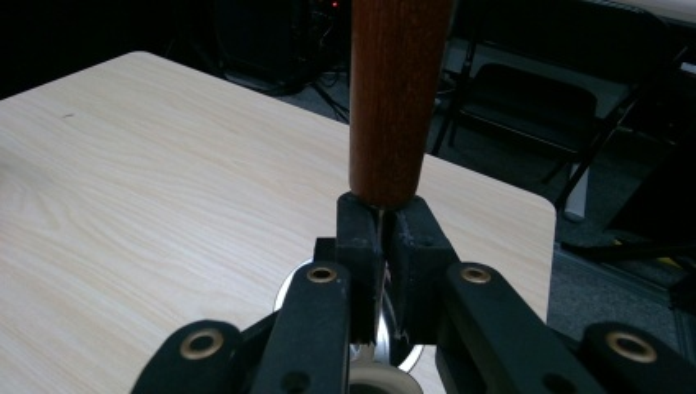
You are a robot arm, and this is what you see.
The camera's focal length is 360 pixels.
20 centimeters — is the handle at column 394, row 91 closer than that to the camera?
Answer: Yep
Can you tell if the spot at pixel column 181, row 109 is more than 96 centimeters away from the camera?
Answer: Nope
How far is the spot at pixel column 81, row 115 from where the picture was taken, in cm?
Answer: 53.5 centimeters
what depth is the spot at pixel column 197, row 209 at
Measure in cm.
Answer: 42.4 centimeters
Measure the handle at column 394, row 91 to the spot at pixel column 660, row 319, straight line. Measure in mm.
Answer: 1429 millimeters
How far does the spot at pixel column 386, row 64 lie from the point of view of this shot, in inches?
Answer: 2.8 inches
